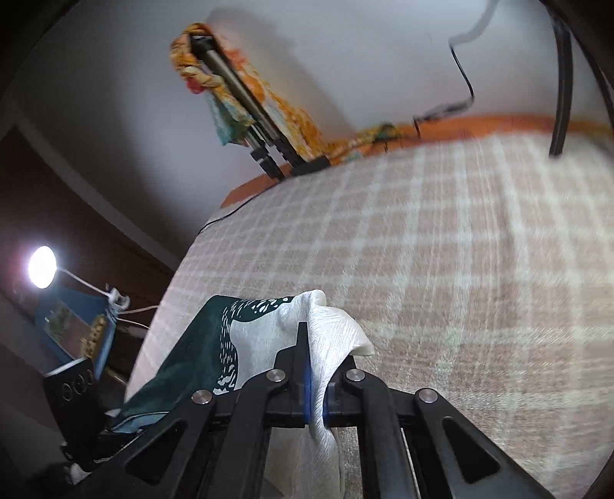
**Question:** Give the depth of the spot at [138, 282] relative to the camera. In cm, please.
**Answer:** About 107.5 cm.

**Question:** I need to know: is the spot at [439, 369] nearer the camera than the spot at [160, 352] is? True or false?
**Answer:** True.

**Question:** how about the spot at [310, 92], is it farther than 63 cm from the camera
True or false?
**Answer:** False.

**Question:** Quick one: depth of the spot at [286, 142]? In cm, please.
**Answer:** It's 33.1 cm away.

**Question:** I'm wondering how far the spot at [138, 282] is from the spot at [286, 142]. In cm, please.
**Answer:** They're about 120.5 cm apart.

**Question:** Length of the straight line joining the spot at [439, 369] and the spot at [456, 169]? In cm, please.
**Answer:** Around 17.3 cm, point to point.

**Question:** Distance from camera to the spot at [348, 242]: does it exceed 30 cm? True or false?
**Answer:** False.

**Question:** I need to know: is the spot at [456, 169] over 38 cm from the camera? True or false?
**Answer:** False.

